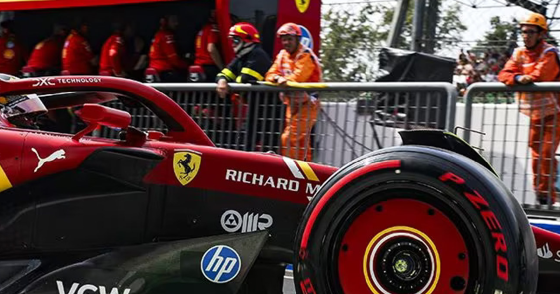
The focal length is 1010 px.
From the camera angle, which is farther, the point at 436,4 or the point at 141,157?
the point at 436,4

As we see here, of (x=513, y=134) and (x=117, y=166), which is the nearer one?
(x=117, y=166)

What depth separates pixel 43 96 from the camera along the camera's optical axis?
201 inches

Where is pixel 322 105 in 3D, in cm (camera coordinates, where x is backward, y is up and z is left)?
(-815, 34, -34)

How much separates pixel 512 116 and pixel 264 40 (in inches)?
234

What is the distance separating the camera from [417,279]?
144 inches

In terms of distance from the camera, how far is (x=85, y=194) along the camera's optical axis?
4428 mm

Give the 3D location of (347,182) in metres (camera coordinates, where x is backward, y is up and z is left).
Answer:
(-3.76, -0.13, -0.25)

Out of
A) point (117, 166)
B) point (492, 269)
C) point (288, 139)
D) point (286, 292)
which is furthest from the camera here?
point (288, 139)

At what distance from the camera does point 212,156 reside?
4519mm

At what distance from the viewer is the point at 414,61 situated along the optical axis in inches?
373

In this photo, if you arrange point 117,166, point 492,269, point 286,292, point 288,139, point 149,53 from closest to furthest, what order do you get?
point 492,269
point 117,166
point 286,292
point 288,139
point 149,53

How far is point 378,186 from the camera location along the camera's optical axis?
3716mm

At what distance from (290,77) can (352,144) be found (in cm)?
128

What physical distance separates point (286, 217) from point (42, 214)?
1077mm

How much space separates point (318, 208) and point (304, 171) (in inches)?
31.7

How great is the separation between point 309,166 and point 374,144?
10.3 feet

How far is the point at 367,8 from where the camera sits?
517 inches

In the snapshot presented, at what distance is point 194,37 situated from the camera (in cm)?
1325

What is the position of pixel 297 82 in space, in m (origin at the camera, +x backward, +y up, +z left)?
(-8.63, 0.55, -0.15)

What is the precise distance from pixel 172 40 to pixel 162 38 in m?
0.14

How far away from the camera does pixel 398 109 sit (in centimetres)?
773
